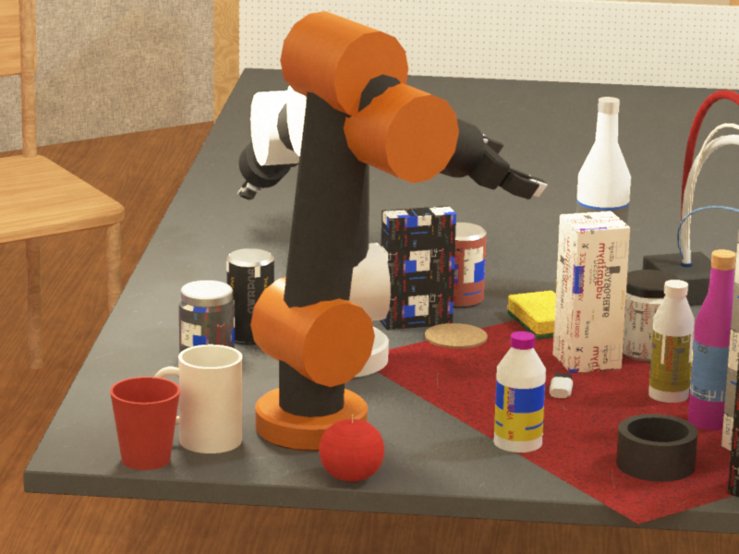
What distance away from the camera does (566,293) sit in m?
3.20

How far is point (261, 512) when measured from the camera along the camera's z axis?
4.29 metres

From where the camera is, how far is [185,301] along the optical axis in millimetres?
3188

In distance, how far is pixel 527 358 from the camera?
2.93 m

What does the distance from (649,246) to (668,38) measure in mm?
978

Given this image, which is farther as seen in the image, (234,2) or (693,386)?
(234,2)

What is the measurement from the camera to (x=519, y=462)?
2931 millimetres

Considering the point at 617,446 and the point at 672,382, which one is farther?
the point at 672,382

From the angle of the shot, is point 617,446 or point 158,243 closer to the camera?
point 617,446

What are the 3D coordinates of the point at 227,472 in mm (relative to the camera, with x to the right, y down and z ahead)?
(-174, 239, 2885)

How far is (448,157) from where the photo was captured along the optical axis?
284.9 centimetres

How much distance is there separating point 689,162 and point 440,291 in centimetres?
42.6

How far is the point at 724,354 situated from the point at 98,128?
371.8 centimetres

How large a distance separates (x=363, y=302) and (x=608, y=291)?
332mm

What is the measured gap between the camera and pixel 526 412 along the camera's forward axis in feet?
9.65

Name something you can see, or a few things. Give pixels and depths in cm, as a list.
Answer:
- coaster [455,336]: 331.8 cm
- cup [145,420]: 285.3 cm

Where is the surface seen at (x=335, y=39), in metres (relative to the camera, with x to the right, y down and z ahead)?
(-0.040, -0.285, 2.817)

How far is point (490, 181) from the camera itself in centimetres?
296.4
